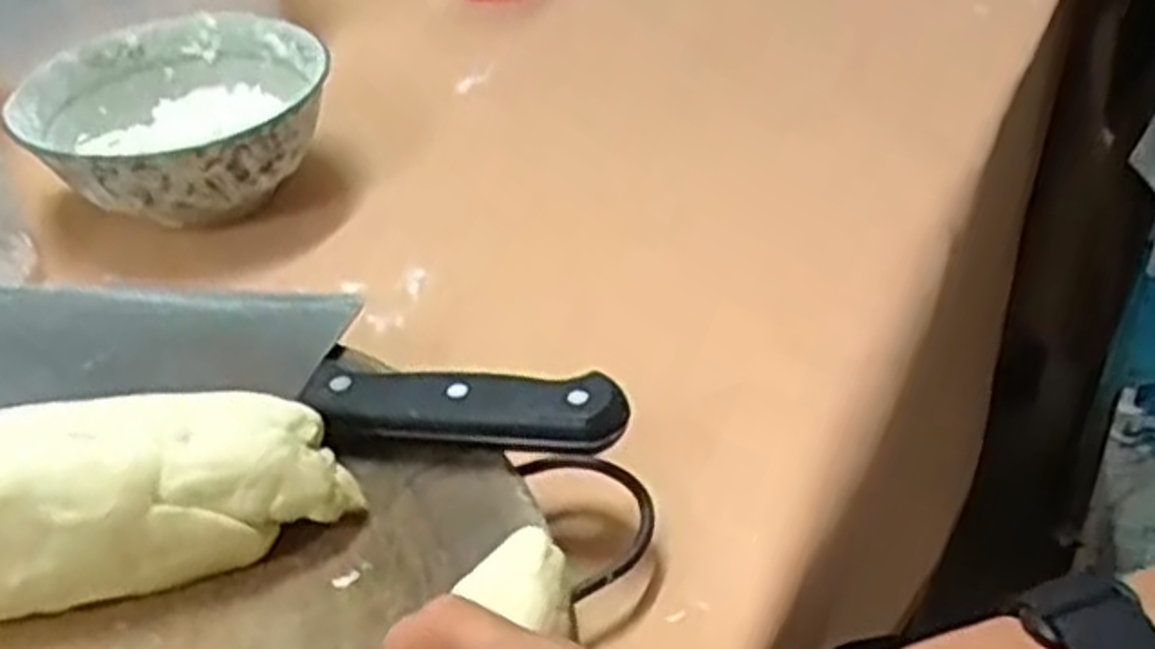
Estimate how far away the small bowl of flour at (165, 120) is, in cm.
57.4
